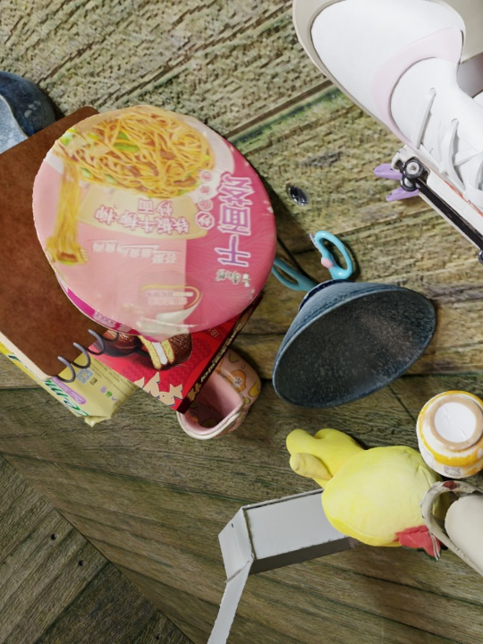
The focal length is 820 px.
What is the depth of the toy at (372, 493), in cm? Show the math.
Edge pixels: (286, 444), (437, 482)
Real size ≈ 15.4 cm
Size in the image = √((437 − 286)² + (482 − 444)²) = 156 px
Distance = focal length × real size / size in the image = 820 × 15.4 / 156 = 80.9 cm
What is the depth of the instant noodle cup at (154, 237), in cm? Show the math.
Edge pixels: (33, 219), (274, 219)
Real size ≈ 18.4 cm
Size in the image = 274 − 33 = 241 px
Distance = focal length × real size / size in the image = 820 × 18.4 / 241 = 62.6 cm
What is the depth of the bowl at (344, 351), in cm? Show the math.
Edge pixels: (280, 343), (430, 343)
Real size ≈ 11.6 cm
Size in the image = 430 − 280 = 150 px
Distance = focal length × real size / size in the image = 820 × 11.6 / 150 = 63.4 cm
